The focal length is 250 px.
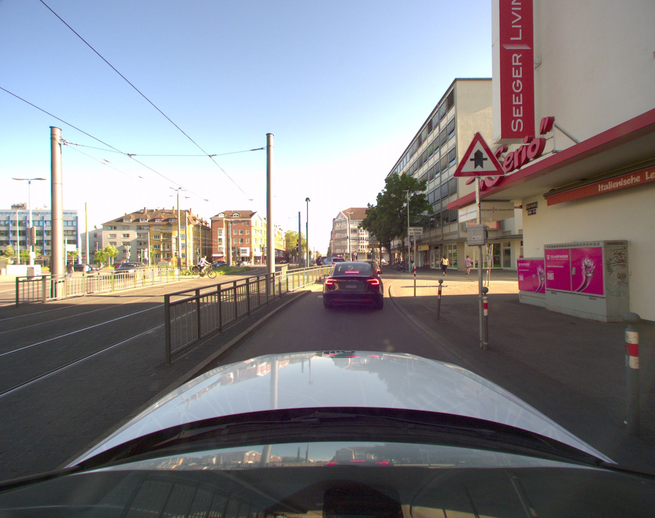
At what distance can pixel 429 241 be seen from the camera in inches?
1307

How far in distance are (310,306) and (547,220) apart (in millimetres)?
7427

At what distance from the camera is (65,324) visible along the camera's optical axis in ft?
18.4

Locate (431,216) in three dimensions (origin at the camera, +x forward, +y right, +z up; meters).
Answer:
(32.21, 13.02, 5.26)

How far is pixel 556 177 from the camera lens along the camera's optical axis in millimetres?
5896

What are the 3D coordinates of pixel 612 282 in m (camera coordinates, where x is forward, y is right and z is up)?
(5.23, 5.99, -0.52)

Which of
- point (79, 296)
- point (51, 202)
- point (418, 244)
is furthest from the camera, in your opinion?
point (418, 244)

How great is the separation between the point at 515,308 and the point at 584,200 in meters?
3.09

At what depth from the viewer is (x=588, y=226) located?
5.96 meters

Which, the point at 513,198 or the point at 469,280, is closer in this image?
the point at 513,198

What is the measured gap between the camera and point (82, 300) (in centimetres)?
914

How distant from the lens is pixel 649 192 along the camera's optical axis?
4.83m

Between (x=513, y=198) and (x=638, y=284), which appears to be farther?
(x=513, y=198)

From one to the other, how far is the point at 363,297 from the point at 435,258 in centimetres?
2762

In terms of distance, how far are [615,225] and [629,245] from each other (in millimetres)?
513

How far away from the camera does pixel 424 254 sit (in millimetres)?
36013

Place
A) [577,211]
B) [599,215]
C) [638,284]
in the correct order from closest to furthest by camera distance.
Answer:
[638,284] < [599,215] < [577,211]

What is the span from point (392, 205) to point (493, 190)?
2017 centimetres

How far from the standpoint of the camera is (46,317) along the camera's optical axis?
6488 mm

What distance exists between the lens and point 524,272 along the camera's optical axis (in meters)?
7.44

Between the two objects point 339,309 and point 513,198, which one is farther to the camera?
point 513,198

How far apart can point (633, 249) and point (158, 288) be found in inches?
679

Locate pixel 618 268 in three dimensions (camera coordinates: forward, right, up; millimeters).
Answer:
(5251, 6134, -244)
